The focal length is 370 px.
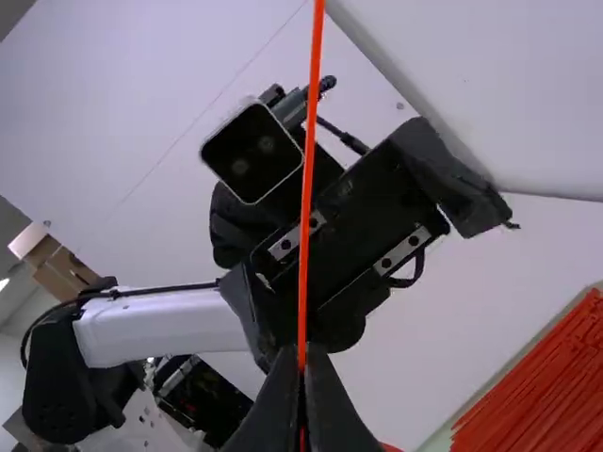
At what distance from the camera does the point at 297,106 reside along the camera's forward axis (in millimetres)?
190

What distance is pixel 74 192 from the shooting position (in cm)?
79.6

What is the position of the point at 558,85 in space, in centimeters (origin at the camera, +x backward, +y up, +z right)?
(-51.4, 20.4, 35.9)

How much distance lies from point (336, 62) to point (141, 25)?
41.6 cm

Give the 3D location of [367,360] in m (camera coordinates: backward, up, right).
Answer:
(-0.779, -0.274, 0.138)

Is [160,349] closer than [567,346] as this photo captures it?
Yes

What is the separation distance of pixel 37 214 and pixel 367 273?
0.857 meters

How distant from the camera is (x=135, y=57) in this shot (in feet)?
2.516

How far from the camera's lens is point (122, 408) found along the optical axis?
346 mm

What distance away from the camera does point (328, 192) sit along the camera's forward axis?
194 mm

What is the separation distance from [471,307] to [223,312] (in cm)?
50.5

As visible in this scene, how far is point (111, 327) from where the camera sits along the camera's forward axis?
1.000 feet

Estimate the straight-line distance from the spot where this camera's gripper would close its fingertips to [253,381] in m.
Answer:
0.895

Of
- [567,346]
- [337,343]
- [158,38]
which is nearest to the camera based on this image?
[337,343]

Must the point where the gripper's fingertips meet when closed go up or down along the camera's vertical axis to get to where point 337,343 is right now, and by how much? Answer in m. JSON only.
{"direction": "down", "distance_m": 0.028}

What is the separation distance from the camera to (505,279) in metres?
0.633

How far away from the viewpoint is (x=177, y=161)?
0.808m

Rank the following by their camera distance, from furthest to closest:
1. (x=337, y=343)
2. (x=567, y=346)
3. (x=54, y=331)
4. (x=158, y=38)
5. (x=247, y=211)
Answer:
1. (x=158, y=38)
2. (x=567, y=346)
3. (x=54, y=331)
4. (x=247, y=211)
5. (x=337, y=343)

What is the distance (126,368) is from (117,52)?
0.678 meters

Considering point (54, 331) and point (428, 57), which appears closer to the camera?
point (54, 331)

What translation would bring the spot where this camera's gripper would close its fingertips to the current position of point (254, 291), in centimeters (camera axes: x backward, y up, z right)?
(-8.2, 0.6, -2.4)

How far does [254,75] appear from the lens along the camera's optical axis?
797 millimetres

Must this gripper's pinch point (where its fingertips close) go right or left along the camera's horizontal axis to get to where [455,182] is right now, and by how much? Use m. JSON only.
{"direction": "right", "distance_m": 0.054}

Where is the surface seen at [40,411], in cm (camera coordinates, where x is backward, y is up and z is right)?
(-31.0, -15.3, -22.2)

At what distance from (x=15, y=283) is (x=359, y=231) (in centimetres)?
382.8

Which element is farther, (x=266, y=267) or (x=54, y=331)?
(x=54, y=331)

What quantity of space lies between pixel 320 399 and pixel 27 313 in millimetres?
3945
